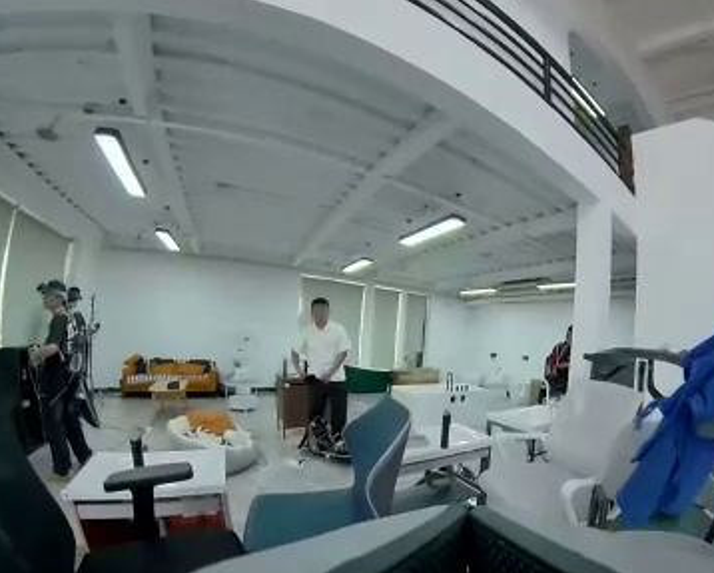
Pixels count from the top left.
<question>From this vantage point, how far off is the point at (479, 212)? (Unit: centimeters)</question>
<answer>337 cm</answer>
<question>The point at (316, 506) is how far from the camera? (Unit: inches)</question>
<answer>36 in</answer>
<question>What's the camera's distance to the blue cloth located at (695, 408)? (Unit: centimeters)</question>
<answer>11 cm</answer>
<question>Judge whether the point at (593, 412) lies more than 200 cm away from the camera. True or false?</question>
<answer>False</answer>
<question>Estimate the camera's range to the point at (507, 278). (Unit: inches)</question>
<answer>199 in</answer>
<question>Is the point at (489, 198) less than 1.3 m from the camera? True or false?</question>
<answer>False</answer>
